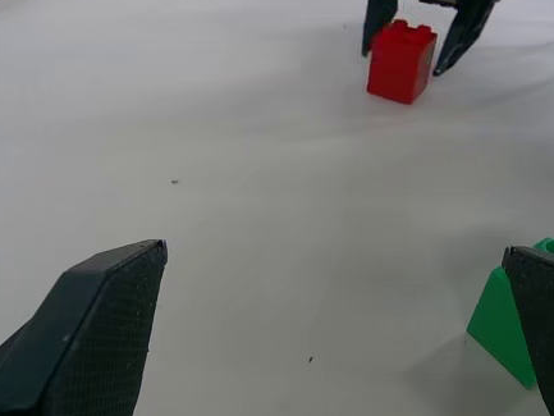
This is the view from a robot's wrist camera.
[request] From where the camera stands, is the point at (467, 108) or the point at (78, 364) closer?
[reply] the point at (78, 364)
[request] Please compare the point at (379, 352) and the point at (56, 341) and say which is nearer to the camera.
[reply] the point at (56, 341)
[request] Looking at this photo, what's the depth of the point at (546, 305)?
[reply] 84 mm
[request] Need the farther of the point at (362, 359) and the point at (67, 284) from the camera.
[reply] the point at (362, 359)
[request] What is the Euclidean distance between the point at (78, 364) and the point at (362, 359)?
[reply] 143 mm
